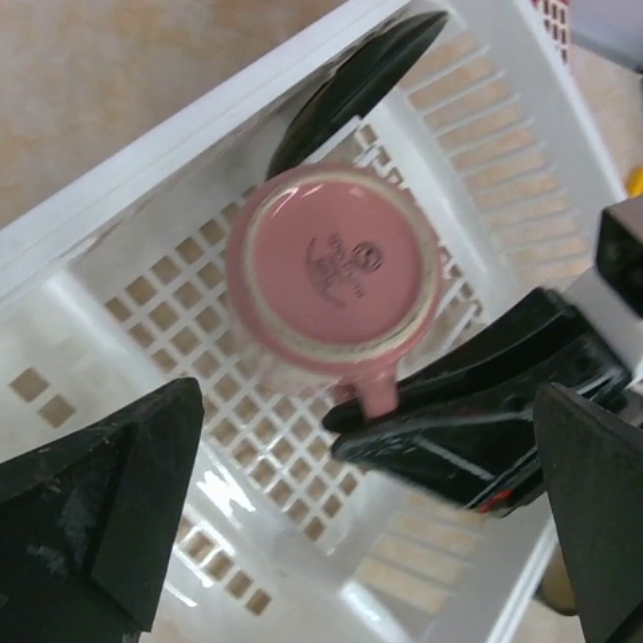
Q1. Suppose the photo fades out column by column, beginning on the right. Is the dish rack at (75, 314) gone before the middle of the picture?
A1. No

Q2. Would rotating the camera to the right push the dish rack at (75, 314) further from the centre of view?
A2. Yes

